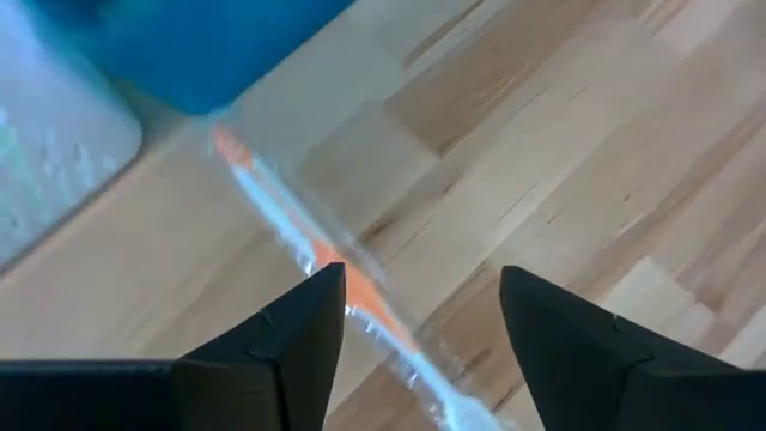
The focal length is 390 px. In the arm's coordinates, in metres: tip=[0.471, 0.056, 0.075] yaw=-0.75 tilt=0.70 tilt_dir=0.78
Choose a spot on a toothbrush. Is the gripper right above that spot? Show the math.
Toothbrush: at (272, 205)
Going straight down, the gripper lands at: (406, 309)
Error right in the picture: about -0.059 m
Error up in the picture: about 0.045 m
Picture right, in the arm's axes = (cos(yaw), sin(yaw)) = (cos(-0.75), sin(-0.75)) = (0.732, -0.682)
Picture up, in the arm's axes = (-sin(yaw), cos(yaw)) = (0.682, 0.732)
Move = error right * picture right + error up * picture up = -0.059 * (0.732, -0.682) + 0.045 * (0.682, 0.732) = (-0.012, 0.073) m
Target = tip + move = (0.471, 0.056) + (-0.012, 0.073) = (0.459, 0.129) m
Distance to move = sqrt((-0.012)^2 + 0.073^2) = 0.074 m
Lined up (within 0.02 m)? 0.074 >= 0.02, so no
